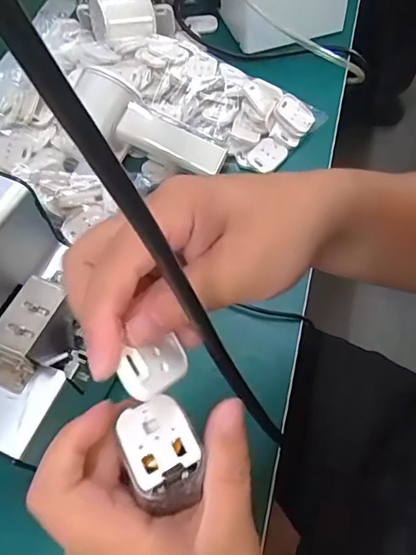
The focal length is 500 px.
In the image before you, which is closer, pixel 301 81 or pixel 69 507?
pixel 69 507

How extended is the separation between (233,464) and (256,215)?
104 millimetres

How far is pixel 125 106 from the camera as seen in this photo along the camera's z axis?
1.445ft

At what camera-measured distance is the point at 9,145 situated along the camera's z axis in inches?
19.19

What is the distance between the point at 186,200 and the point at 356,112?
131.5cm

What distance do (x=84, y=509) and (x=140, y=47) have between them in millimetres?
440

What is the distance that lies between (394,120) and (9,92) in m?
1.213

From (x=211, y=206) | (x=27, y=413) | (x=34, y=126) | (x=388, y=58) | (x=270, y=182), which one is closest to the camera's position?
(x=211, y=206)

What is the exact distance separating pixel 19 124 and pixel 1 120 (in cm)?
1.6

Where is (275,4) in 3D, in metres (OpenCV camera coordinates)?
(0.071, -0.291, 0.492)

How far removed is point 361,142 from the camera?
143.2 centimetres

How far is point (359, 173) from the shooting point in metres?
0.269

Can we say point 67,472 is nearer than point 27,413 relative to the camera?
Yes

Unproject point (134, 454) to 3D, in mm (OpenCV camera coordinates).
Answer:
(-28, 69, 215)

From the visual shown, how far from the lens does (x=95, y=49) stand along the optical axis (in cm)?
50.2

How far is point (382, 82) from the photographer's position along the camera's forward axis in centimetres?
127.4

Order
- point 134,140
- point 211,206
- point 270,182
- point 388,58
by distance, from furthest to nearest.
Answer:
point 388,58, point 134,140, point 270,182, point 211,206

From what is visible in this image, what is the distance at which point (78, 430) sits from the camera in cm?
22.0

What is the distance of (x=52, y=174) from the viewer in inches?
17.19

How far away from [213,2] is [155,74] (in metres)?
0.151

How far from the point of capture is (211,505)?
217mm

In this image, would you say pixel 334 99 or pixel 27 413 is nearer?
pixel 27 413

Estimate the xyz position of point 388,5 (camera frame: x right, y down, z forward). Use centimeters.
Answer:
(38.2, -57.7, 95.9)
